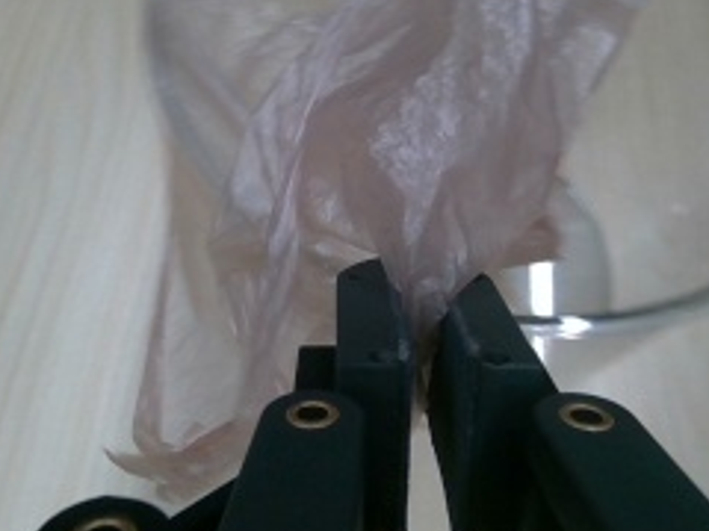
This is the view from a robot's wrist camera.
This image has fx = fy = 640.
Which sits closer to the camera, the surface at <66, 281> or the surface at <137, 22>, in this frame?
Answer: surface at <66, 281>
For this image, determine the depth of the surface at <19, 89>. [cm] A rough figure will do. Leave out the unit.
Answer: 34
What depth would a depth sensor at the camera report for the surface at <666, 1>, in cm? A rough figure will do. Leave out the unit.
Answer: 34
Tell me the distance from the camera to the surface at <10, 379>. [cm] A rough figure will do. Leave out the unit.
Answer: 28
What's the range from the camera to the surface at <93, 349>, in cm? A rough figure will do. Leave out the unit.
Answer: 28
